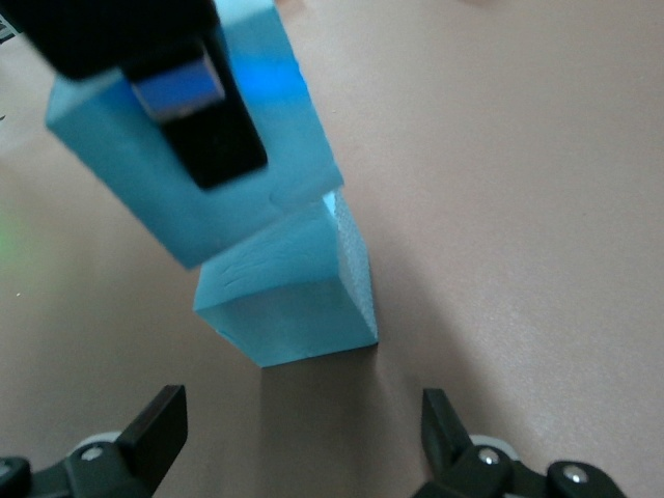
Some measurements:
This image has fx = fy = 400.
**Let me know the depth of the spot at (333, 280). Use a full sentence.**
From the look of it, the spot at (333, 280) is 152 millimetres from the camera.

**Determine the distance from the spot at (645, 363) to the spot at (333, 280). Use a full sentence.**
From the spot at (645, 363) to the spot at (333, 280) it is 123 millimetres.

**Distance of the spot at (97, 232) relative to the spot at (289, 293)? Use a full sentence.**
The Euclidean distance from the spot at (289, 293) to the spot at (97, 232) measures 255 millimetres.

**At what distance from the camera does the spot at (289, 293) appear? Use a full sentence.**
The spot at (289, 293) sits 158 millimetres from the camera.

